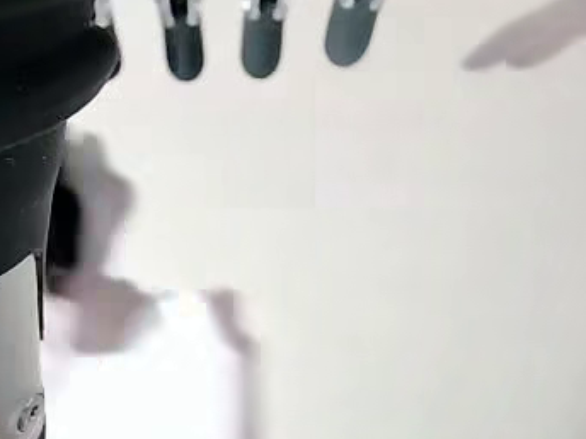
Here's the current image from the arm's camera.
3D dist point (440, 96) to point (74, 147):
23 centimetres.
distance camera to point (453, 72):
28 centimetres.
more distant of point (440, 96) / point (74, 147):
Point (74, 147).
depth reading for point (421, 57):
29 centimetres.
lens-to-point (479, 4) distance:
29 centimetres.
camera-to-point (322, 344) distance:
25 centimetres.
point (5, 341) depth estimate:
7 centimetres.
